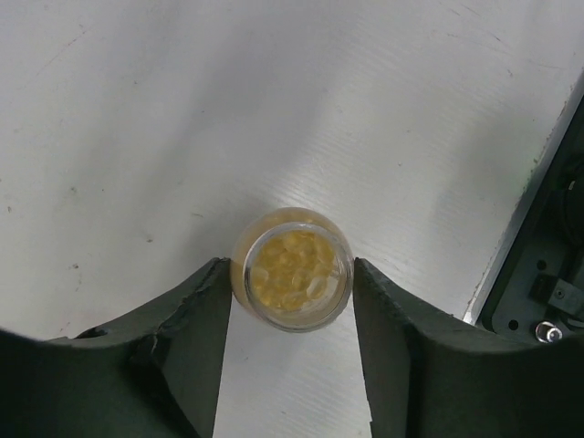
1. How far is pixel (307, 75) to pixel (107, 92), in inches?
4.5 inches
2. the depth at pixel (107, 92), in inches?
7.9 inches
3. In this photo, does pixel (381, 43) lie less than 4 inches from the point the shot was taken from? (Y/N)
N
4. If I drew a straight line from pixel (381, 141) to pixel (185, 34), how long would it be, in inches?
5.1 inches
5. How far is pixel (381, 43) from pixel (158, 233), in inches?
6.8 inches
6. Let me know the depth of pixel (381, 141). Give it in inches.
8.3 inches
